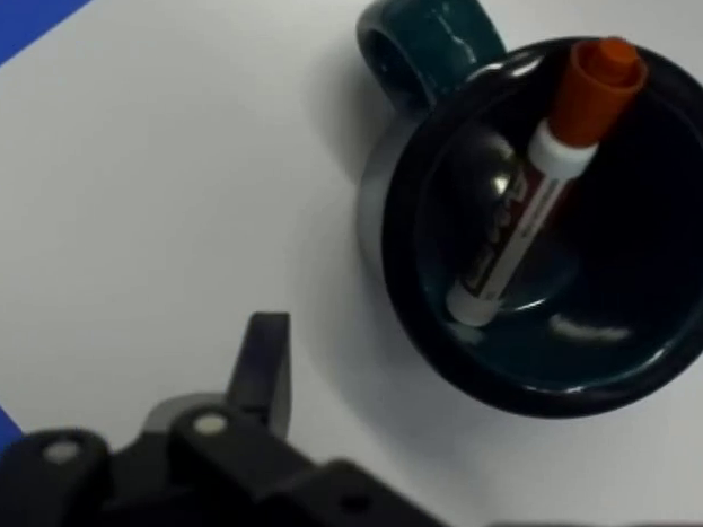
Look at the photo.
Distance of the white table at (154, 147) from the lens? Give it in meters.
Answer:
Roughly 0.295 meters.
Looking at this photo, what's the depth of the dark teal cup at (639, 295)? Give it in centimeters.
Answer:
Roughly 26.9 centimeters.
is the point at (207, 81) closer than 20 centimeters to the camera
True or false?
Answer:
False.
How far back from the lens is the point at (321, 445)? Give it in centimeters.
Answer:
Roughly 31.7 centimeters.
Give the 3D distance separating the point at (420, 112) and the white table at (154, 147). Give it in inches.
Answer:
Roughly 4.1 inches.
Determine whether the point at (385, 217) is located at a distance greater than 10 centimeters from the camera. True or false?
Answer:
True.
